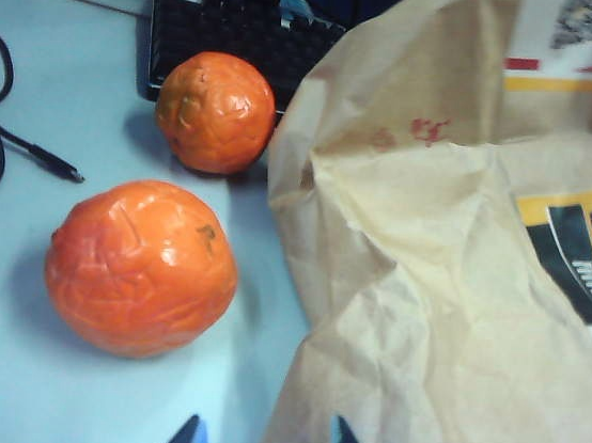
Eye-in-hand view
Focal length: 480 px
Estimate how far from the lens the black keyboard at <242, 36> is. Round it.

42cm

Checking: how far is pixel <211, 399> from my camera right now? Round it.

23cm

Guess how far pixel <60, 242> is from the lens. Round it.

19cm

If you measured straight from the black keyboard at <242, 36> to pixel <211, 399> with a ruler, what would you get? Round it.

31cm

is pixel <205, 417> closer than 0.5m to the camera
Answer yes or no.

yes

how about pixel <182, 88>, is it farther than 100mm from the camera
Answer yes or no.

yes

